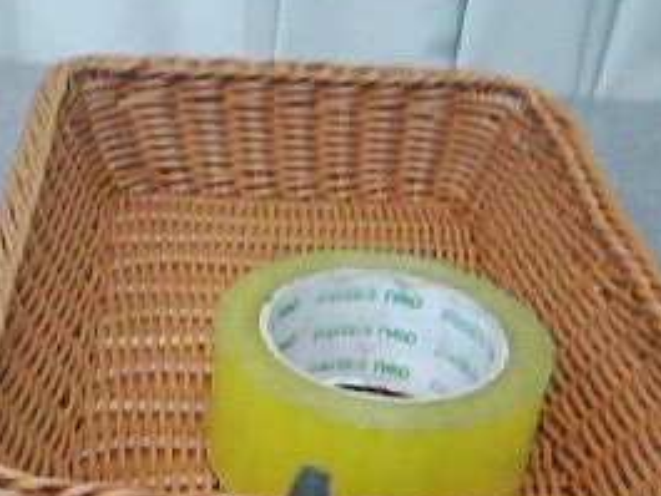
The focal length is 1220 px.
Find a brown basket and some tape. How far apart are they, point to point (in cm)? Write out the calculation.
Brown basket: pixel (165, 178), depth ≈ 59.5 cm
Tape: pixel (382, 370), depth ≈ 43.6 cm
Gap across the image ≈ 12.9 cm
Depth gap = 59.5 - 43.6 = 15.9 cm
Total distance = √(gap across the image² + depth gap²) = √(12.9² + 15.9²) = 20.5 cm
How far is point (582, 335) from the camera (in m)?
0.453
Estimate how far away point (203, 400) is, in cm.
45.3
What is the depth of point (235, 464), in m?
0.386
